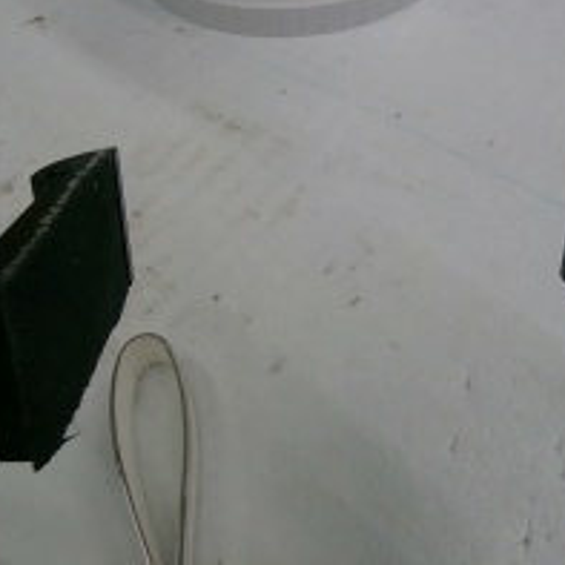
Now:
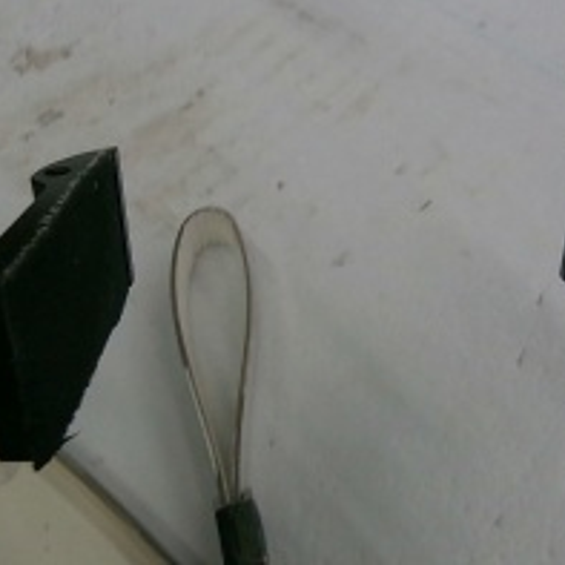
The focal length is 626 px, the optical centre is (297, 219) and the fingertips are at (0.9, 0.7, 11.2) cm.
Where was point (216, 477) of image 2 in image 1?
out of view
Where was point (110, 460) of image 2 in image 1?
out of view
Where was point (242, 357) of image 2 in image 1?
[182, 467]
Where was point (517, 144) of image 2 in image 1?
[437, 231]
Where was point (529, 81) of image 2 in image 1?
[444, 167]
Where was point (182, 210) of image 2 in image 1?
[122, 335]
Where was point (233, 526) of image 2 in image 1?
out of view
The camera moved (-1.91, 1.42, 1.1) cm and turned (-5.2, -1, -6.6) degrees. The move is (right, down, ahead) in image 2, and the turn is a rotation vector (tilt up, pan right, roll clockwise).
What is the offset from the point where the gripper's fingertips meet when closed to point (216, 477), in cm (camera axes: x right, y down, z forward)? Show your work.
Match in image 1: out of view, so can't triangulate
Estimated depth ≈ 14.6 cm
Right of the camera = (x - centre x) × depth / focal length = (216 - 297) × 14.6 / 626 = -1.9 cm
Down from the camera = (y - centre y) × depth / focal length = (477 - 219) × 14.6 / 626 = 6.0 cm
Offset = (right, down, depth) - fingertips = (-1.9, 6.0, 14.6) - (0.9, 0.7, 11.2) = (-2.8, 5.3, 3.4) cm
Is that point where the fingertips would close? no
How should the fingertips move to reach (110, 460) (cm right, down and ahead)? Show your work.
Match in image 1: out of view, so can't triangulate
Estimated depth ≈ 14.8 cm
Right of the camera = (x - centre x) × depth / focal length = (110 - 297) × 14.8 / 626 = -4.4 cm
Down from the camera = (y - centre y) × depth / focal length = (460 - 219) × 14.8 / 626 = 5.7 cm
Offset = (right, down, depth) - fingertips = (-4.4, 5.7, 14.8) - (0.9, 0.7, 11.2) = (-5.3, 5.0, 3.6) cm
Is that point where the fingertips would close? no
